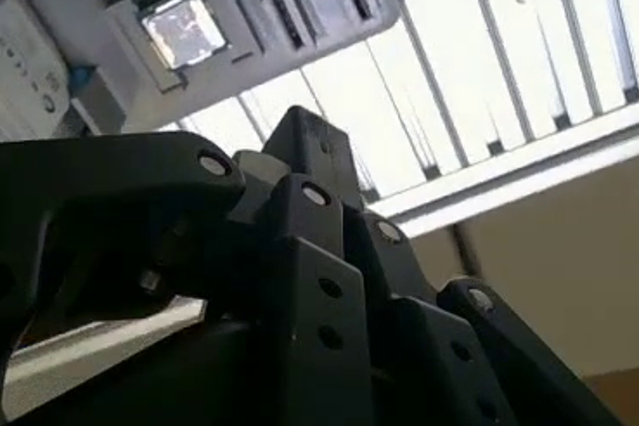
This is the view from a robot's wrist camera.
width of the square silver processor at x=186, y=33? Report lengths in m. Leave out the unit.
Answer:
0.035
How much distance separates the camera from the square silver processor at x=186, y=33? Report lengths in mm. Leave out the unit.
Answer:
347
